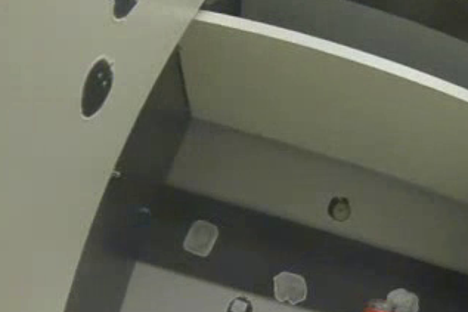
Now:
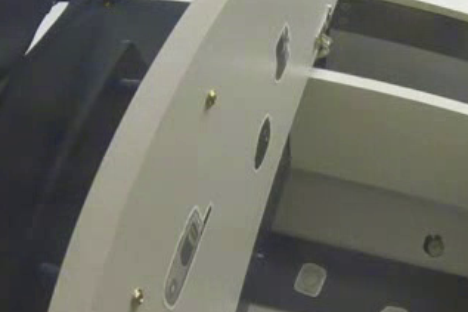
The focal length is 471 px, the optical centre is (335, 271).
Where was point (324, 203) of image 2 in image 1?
[221, 156]
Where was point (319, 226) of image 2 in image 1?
[214, 181]
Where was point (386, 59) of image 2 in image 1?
[298, 7]
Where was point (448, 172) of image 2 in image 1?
[356, 130]
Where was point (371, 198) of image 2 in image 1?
[275, 156]
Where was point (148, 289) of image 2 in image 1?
out of view
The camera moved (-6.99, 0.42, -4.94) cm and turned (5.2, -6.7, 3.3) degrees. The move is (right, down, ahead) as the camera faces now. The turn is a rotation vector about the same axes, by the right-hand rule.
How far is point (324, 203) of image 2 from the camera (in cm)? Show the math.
In image 1: (221, 156)
Lens distortion: too large to triangulate
Depth ≈ 68.1 cm
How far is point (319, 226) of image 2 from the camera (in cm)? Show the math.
In image 1: (214, 181)
Lens distortion: too large to triangulate
Depth ≈ 67.8 cm
